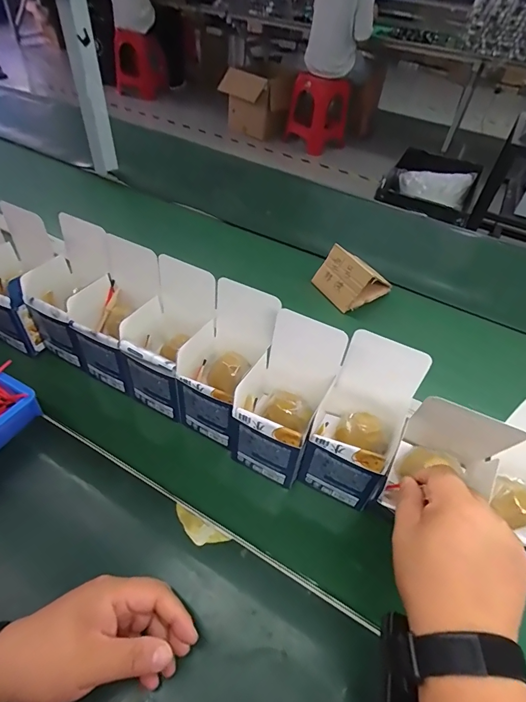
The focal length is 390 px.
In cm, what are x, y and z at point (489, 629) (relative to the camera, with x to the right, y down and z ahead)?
(14.3, 17.6, 24.8)

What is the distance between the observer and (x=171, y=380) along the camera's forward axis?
1.500 feet

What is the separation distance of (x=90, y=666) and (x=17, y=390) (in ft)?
1.014

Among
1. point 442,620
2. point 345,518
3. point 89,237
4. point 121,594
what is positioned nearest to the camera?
point 442,620

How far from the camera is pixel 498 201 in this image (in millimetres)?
2039

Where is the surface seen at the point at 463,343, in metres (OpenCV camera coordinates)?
(0.384, -0.014, 0.755)

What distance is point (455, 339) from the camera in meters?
0.757

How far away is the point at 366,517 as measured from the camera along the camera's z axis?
443 millimetres

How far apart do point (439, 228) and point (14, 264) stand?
919 millimetres

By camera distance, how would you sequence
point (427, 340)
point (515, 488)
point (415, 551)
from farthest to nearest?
point (427, 340)
point (515, 488)
point (415, 551)

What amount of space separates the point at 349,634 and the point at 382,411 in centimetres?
21.5

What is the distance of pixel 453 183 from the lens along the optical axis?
7.603ft

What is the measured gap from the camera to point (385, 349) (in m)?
0.403

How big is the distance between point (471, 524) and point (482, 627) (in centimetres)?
6.0

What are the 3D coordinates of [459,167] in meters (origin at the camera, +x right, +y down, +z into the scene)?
(1.129, -1.053, 2.257)

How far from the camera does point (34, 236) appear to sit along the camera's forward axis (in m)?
0.601

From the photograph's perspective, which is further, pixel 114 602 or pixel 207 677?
pixel 207 677

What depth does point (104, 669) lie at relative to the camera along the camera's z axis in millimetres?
284

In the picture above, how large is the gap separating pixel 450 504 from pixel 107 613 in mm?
273

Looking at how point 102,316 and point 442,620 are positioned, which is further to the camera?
point 102,316

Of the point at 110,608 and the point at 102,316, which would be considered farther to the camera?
the point at 102,316

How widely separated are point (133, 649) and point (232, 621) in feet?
0.344

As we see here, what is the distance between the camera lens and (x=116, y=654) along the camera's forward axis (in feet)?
0.948
